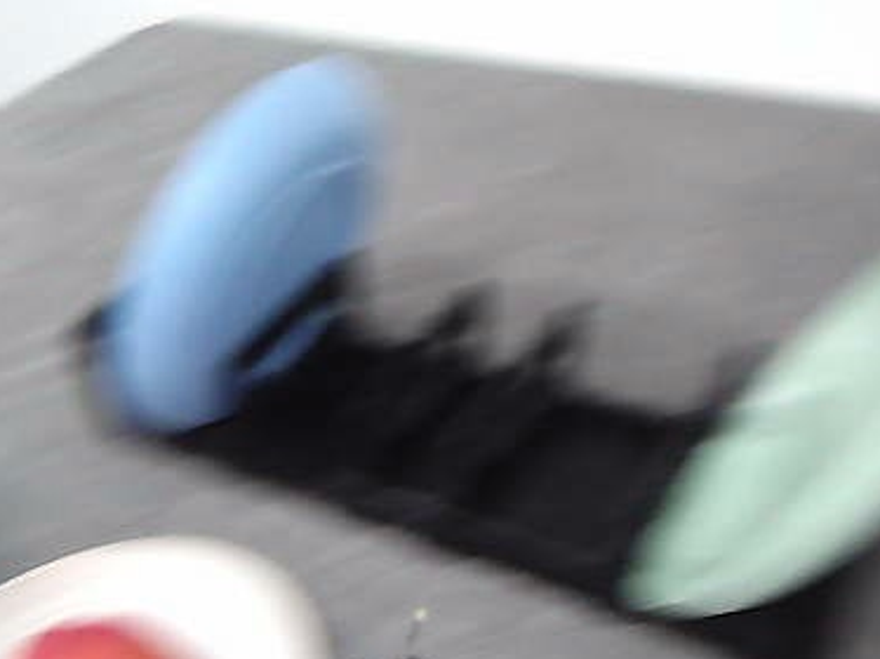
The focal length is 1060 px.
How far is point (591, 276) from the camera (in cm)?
66.1
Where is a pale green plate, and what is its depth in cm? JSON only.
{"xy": [801, 446], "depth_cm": 47.3}
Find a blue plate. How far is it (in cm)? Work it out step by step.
Location: (262, 210)
Opposite edges: (163, 432), (332, 56)
Size in pixels = √((332 − 163)² + (432 − 56)²) = 412 px
Real size ≈ 20.2 cm
Distance = focal length × real size ÷ size in pixels = 1060 × 20.2 ÷ 412 = 52.0 cm
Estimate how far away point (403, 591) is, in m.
0.498
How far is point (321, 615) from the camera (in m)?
0.495
